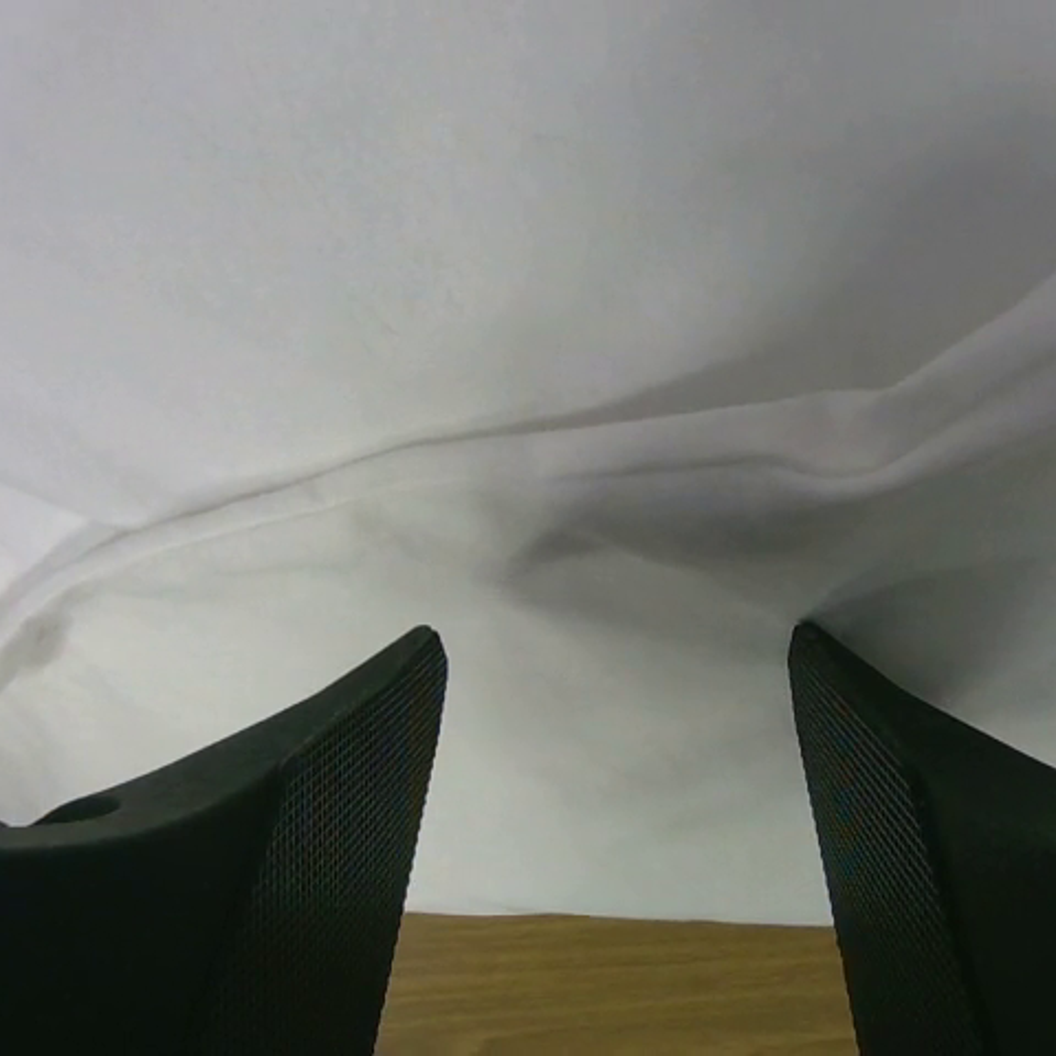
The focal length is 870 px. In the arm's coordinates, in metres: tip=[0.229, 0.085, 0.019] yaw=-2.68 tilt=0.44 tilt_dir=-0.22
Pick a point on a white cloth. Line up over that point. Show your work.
White cloth: pixel (689, 328)
Spot straight below the gripper: (634, 610)
Gap right in the image ≈ 0.010 m
Gap up in the image ≈ 0.055 m
Image right, in the arm's axes = (cos(yaw), sin(yaw)) = (cos(-2.68), sin(-2.68)) = (-0.895, -0.445)
Image up, in the arm's axes = (-sin(yaw), cos(yaw)) = (0.445, -0.895)
Move = gap right × image right + gap up × image up = 0.010 × (-0.895, -0.445) + 0.055 × (0.445, -0.895) = (0.016, -0.054) m
Target = tip + move = (0.229, 0.085) + (0.016, -0.054) = (0.245, 0.031) m
Length of the move = √(0.016² + (-0.054)²) = 0.056 m
Lined up before the move (within 0.02 m)? 0.056 ≥ 0.02, so no
